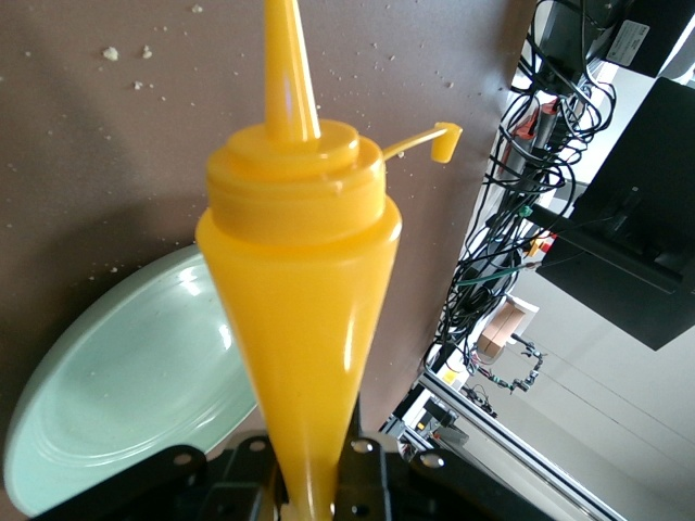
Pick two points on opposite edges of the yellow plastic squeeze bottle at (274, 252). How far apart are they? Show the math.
Actual size ≈ 4.2 cm
Opposite edges: (198, 227), (385, 289)
Size in pixels = √((385 − 198)² + (289 − 227)²) = 197 px
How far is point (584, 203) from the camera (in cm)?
77.8
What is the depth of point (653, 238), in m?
0.72
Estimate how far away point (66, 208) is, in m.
0.17
